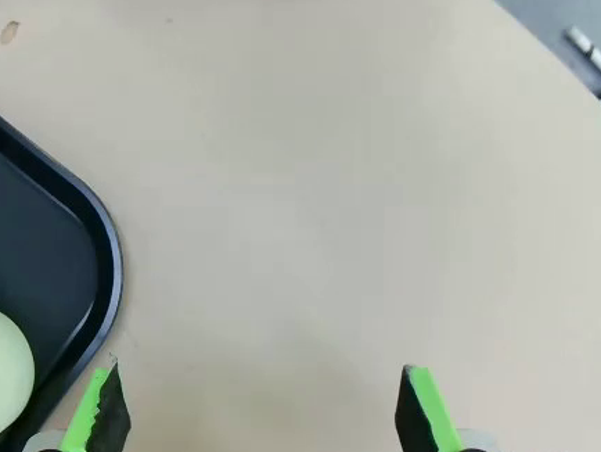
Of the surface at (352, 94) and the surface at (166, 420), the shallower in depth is the surface at (166, 420).
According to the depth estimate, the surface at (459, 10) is 31.9 cm from the camera.
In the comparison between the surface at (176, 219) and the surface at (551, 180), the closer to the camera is the surface at (176, 219).
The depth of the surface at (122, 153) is 24.9 cm.
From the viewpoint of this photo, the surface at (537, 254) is 29.6 cm away.
